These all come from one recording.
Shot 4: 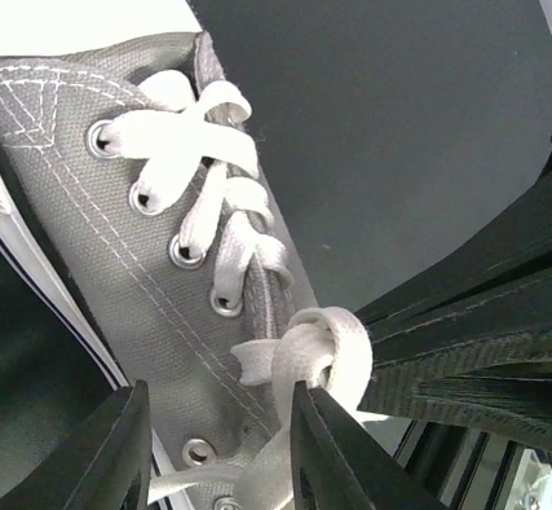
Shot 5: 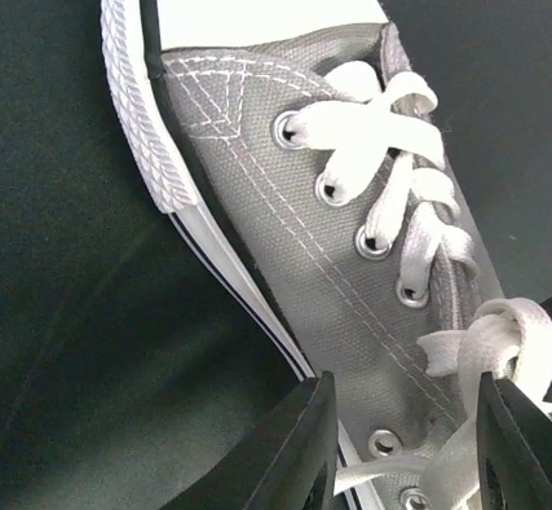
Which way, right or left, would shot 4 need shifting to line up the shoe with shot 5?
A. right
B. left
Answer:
A. right
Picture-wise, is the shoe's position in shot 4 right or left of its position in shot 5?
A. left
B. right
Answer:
A. left
